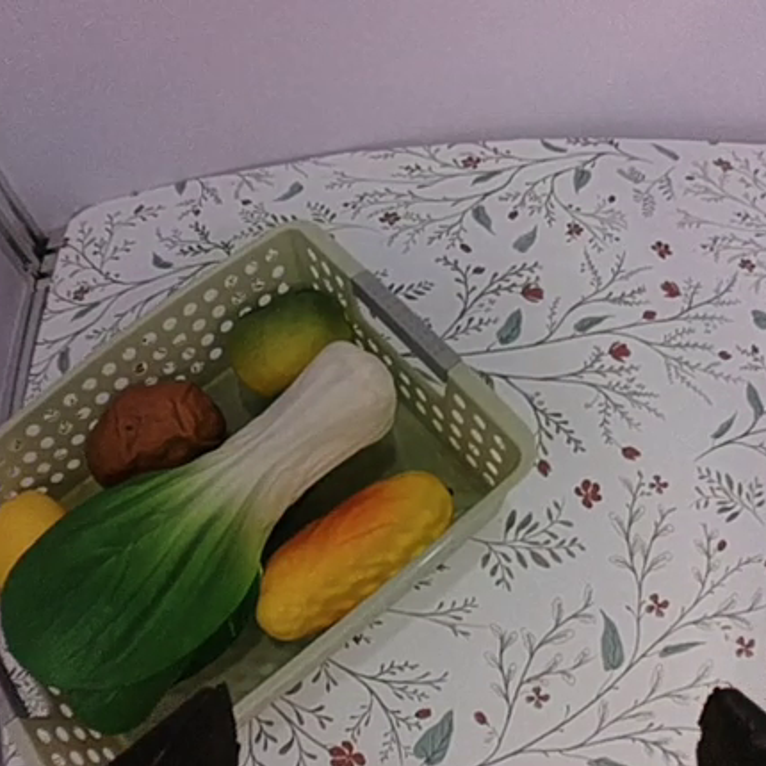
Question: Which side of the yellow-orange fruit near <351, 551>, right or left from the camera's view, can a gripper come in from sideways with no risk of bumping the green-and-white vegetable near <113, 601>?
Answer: Right.

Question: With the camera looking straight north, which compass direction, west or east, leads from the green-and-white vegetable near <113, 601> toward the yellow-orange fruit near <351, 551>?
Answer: East.

